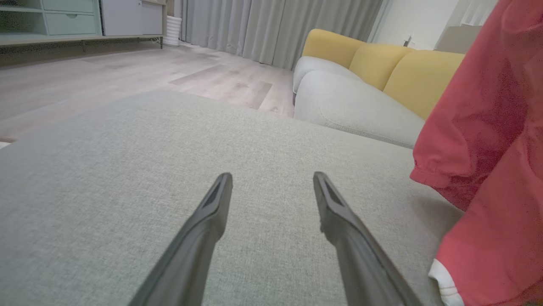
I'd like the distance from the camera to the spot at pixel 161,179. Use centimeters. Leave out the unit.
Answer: 21.4
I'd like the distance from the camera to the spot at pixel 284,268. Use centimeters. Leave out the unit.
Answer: 16.9
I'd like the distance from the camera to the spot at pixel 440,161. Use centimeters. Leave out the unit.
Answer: 23.3
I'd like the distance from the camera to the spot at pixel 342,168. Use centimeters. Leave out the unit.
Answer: 30.3
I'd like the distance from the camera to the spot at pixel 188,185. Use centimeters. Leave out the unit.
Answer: 21.4
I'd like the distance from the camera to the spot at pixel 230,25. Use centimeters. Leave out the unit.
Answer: 329.1
